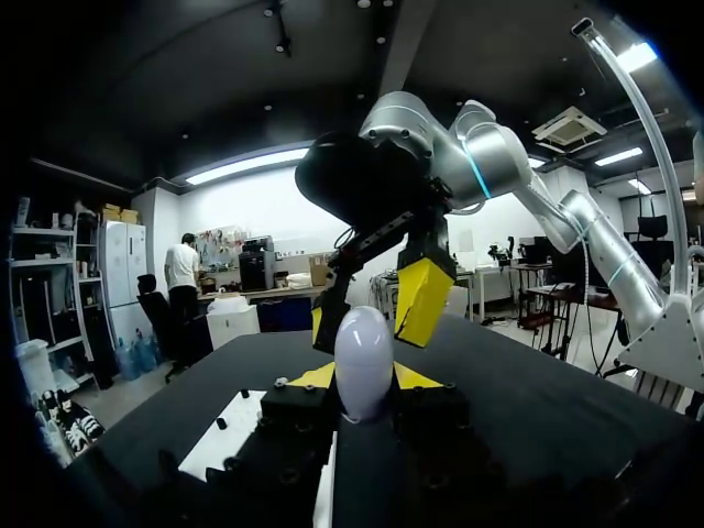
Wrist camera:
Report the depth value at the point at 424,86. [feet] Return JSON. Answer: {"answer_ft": 7}
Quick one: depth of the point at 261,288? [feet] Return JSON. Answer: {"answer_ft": 8}
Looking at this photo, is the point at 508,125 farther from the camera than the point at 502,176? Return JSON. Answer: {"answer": true}
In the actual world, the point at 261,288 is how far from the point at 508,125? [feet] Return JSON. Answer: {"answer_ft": 15}
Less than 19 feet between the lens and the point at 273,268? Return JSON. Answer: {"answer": true}
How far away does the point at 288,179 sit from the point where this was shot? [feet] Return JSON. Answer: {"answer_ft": 10}
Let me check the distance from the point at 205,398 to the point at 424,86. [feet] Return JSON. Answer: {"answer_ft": 12}
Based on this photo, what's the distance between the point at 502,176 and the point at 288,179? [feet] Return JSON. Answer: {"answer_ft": 11}
